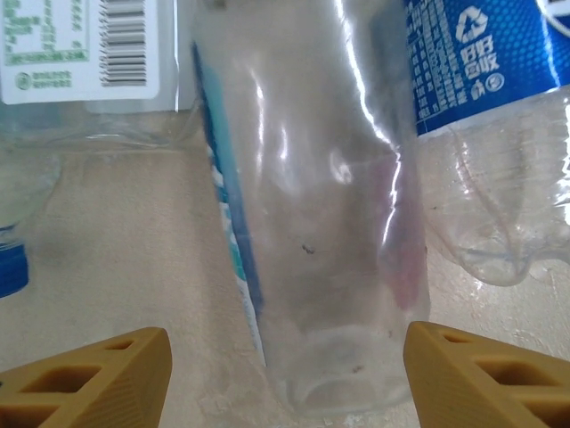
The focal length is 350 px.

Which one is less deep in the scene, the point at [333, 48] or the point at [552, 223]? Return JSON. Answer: {"value": "point at [333, 48]"}
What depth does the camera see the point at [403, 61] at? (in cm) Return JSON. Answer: {"value_cm": 9.4}
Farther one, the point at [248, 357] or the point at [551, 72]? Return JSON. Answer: {"value": "point at [248, 357]"}
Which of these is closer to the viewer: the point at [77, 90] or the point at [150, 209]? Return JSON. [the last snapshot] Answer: {"value": "point at [77, 90]"}
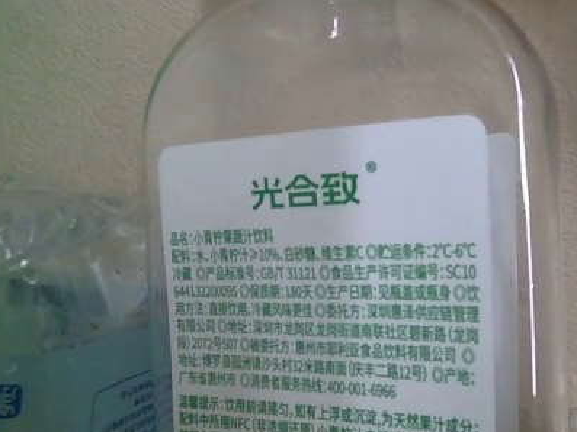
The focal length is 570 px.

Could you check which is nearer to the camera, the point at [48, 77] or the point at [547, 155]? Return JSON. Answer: {"value": "point at [547, 155]"}
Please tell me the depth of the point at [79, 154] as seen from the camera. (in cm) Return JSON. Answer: {"value_cm": 14.5}
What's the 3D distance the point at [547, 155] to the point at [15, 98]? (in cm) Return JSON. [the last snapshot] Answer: {"value_cm": 12.8}
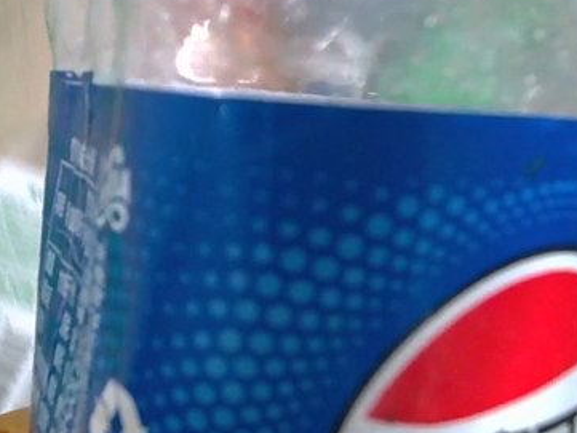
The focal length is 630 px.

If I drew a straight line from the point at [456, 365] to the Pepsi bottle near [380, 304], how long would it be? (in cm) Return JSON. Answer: {"value_cm": 0.7}
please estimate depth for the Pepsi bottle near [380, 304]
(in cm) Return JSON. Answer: {"value_cm": 4.4}
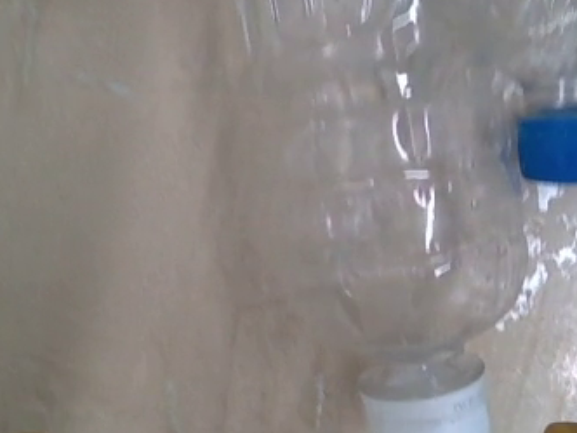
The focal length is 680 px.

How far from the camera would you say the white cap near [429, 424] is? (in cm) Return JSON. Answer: {"value_cm": 16.1}
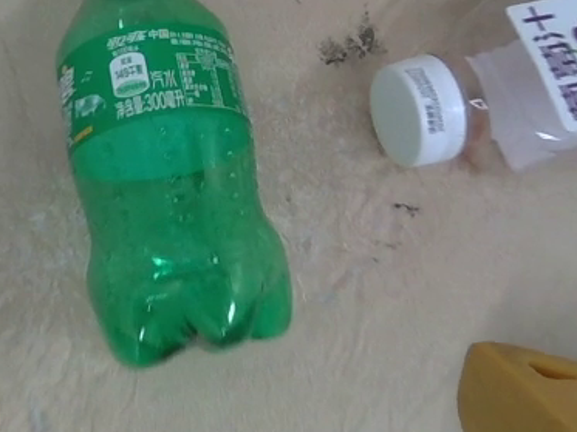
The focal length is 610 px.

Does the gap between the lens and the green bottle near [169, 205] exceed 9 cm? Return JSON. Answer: {"value": true}
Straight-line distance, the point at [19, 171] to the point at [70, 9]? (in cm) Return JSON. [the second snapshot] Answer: {"value_cm": 4.2}
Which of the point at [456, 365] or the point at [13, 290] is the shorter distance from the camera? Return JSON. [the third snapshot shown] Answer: {"value": "point at [456, 365]"}
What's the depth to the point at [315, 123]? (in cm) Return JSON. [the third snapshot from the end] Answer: {"value_cm": 4.2}
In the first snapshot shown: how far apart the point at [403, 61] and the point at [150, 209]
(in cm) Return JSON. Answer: {"value_cm": 11.1}
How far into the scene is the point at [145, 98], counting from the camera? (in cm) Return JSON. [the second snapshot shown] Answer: {"value_cm": 14.0}
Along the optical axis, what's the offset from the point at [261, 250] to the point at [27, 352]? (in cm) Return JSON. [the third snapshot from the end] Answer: {"value_cm": 18.1}
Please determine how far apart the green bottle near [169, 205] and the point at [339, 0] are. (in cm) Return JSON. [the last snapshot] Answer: {"value_cm": 14.2}
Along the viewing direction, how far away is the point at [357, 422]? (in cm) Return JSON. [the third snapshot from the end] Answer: {"value_cm": 4.4}
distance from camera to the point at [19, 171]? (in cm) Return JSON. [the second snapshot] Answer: {"value_cm": 15.1}
